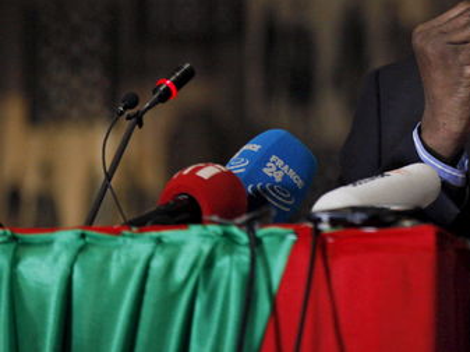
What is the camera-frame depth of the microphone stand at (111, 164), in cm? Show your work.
Edge pixels: (162, 77), (90, 225)
Real size parallel to the image plane ≈ 17.1 cm
Size in the image = √((162 - 90)² + (225 - 77)²) = 165 px
Focal length ≈ 7770 px
Depth = focal length × real size / size in the image = 7770 × 17.1 / 165 = 805.3 cm
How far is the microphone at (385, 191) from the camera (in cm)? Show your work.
Edge pixels: (320, 196), (440, 193)
Real size parallel to the image plane ≈ 12.2 cm
Size in the image = √((440 - 320)² + (196 - 193)²) = 120 px
Depth = focal length × real size / size in the image = 7770 × 12.2 / 120 = 790.0 cm
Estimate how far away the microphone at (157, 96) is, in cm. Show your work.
Edge pixels: (125, 120), (190, 64)
Real size parallel to the image plane ≈ 9.0 cm
Size in the image = √((190 - 125)² + (120 - 64)²) = 86 px
Depth = focal length × real size / size in the image = 7770 × 9.0 / 86 = 813.1 cm
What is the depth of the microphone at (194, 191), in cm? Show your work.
Edge pixels: (126, 222), (248, 210)
Real size parallel to the image plane ≈ 12.6 cm
Size in the image = √((248 - 126)² + (222 - 210)²) = 123 px
Depth = focal length × real size / size in the image = 7770 × 12.6 / 123 = 796.0 cm
